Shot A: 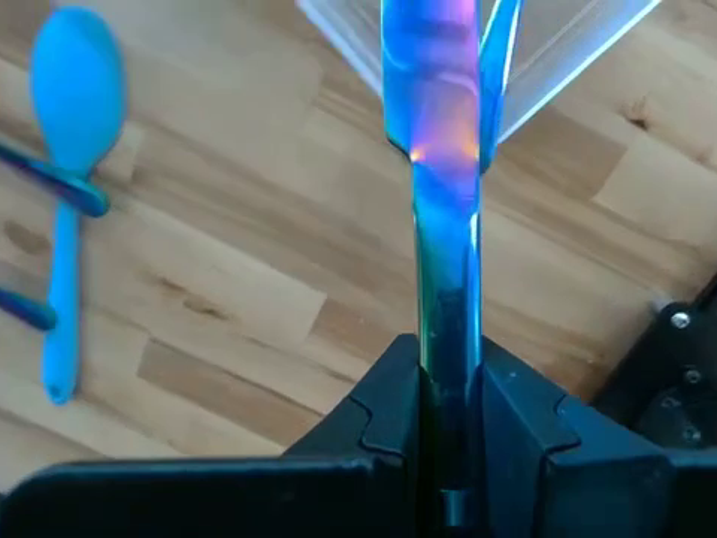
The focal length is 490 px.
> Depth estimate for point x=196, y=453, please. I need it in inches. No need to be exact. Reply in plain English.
In this image, the depth of point x=196, y=453 is roughly 15 in.
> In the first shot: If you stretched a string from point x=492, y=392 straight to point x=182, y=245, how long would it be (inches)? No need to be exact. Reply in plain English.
Measured point to point, point x=492, y=392 and point x=182, y=245 are 11 in apart.
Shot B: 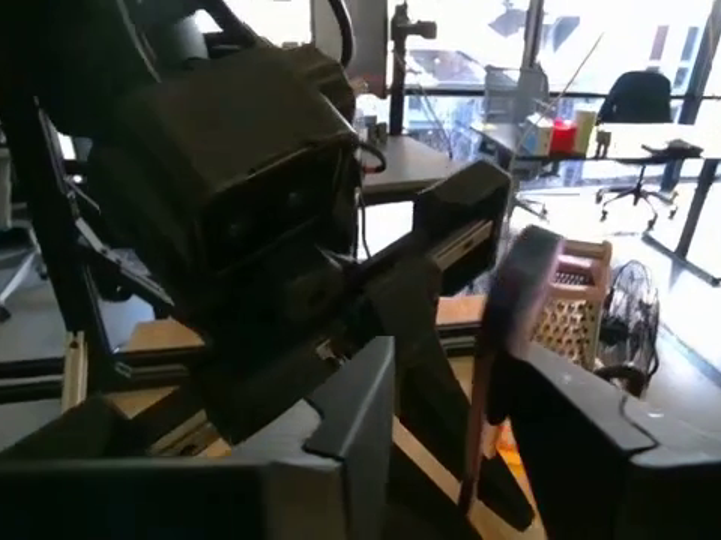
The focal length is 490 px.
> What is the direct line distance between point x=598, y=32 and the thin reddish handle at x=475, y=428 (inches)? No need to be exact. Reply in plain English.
Measured in 3D, the distance from point x=598, y=32 to the thin reddish handle at x=475, y=428 is 169 in.
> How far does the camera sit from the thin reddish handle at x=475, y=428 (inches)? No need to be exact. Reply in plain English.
As far as I can tell, the thin reddish handle at x=475, y=428 is 4 in from the camera.
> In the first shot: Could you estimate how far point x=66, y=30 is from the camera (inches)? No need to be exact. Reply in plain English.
The distance from the camera to point x=66, y=30 is 11 in.
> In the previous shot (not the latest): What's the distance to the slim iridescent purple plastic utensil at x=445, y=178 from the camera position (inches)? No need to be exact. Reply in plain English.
Along the camera's viewing axis, the slim iridescent purple plastic utensil at x=445, y=178 is 3 in out.
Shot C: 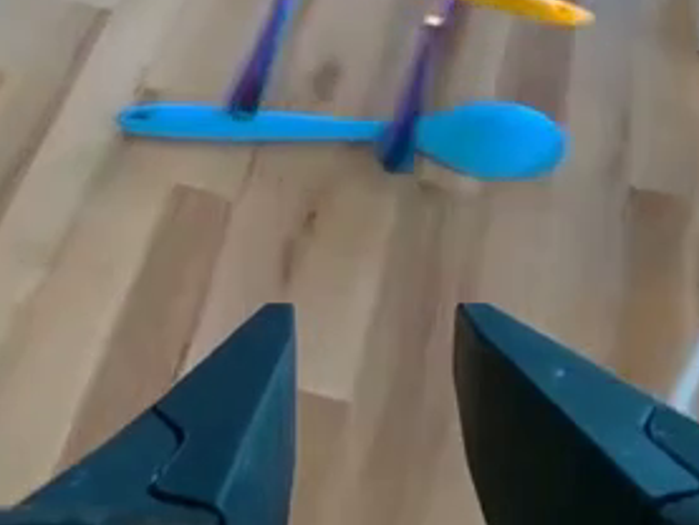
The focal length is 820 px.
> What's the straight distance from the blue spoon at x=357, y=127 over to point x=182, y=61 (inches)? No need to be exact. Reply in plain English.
The Euclidean distance from the blue spoon at x=357, y=127 to point x=182, y=61 measures 5 in.
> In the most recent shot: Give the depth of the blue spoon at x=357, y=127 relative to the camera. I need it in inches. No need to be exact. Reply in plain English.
Looking through the camera, the blue spoon at x=357, y=127 is about 20 in away.
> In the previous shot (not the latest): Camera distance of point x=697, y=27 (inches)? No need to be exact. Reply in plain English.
Point x=697, y=27 is at a depth of 143 in.
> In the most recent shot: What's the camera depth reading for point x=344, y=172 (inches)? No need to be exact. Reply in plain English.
Looking through the camera, point x=344, y=172 is about 19 in away.
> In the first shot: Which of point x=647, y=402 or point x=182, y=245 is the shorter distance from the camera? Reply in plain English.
Between point x=647, y=402 and point x=182, y=245, the one more in the foreground is point x=647, y=402.
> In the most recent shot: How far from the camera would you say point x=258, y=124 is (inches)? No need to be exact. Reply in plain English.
Along the camera's viewing axis, point x=258, y=124 is 20 in out.
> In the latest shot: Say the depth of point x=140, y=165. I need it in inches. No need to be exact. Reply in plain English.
The distance from the camera to point x=140, y=165 is 19 in.
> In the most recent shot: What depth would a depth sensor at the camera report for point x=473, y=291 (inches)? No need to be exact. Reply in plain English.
From where the picture was taken, point x=473, y=291 is about 18 in away.
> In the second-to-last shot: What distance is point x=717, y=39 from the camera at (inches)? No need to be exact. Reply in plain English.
The camera sees point x=717, y=39 at a depth of 145 in.
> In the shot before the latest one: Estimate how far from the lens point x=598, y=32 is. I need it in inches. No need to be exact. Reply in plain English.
Point x=598, y=32 lies at roughly 139 in from the camera.
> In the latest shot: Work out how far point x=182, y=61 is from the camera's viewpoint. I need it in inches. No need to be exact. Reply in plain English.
The camera depth at point x=182, y=61 is 21 in.
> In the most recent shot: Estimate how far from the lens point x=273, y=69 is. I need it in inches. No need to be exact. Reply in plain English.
The distance between the lens and point x=273, y=69 is 21 in.
